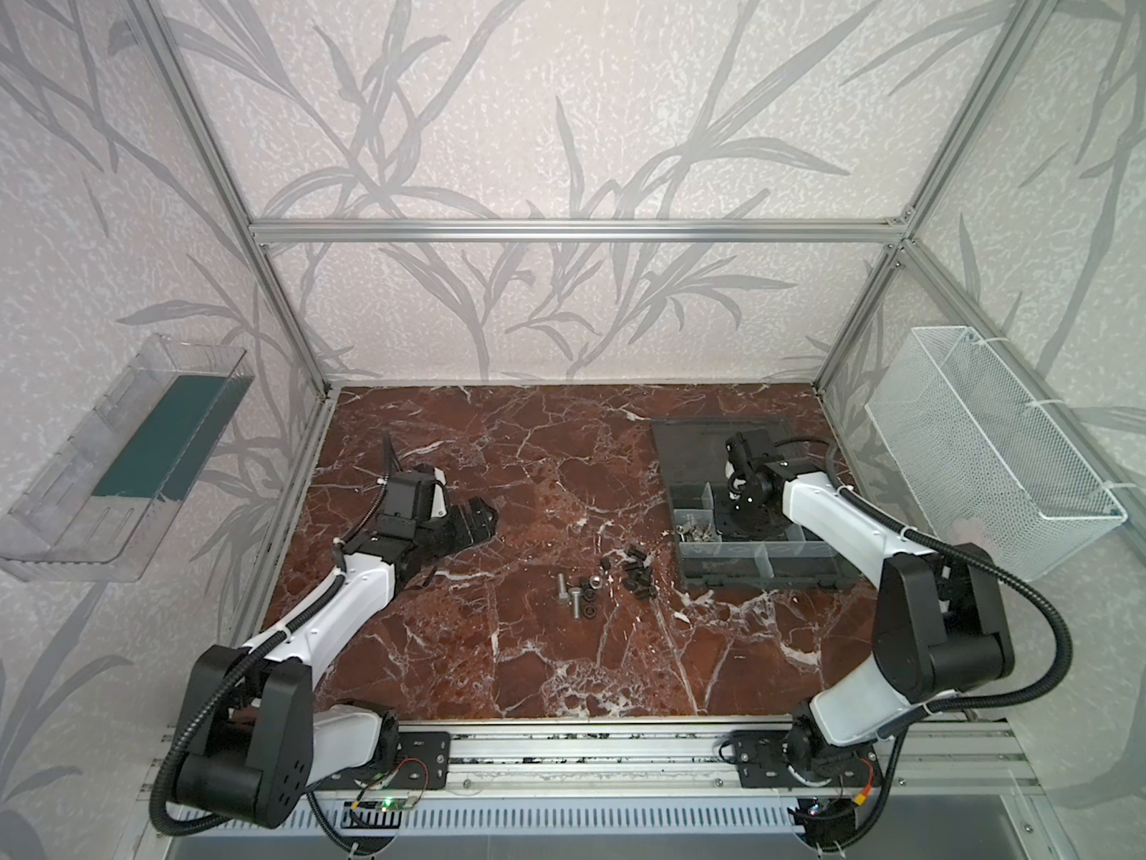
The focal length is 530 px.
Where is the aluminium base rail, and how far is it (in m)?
(543, 752), 0.774 m
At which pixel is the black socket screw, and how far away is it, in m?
(638, 572), 0.932 m
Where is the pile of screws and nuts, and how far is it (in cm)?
(582, 603), 89.4 cm
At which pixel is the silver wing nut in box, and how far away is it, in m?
(691, 531), 0.964 m
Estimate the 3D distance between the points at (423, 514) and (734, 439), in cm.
46.1
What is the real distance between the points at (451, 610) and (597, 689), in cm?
27.2
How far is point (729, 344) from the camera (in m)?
1.203
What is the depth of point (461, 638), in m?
0.869
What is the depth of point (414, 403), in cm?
120.8
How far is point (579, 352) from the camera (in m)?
1.215
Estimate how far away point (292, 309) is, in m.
1.093
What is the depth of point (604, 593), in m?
0.914
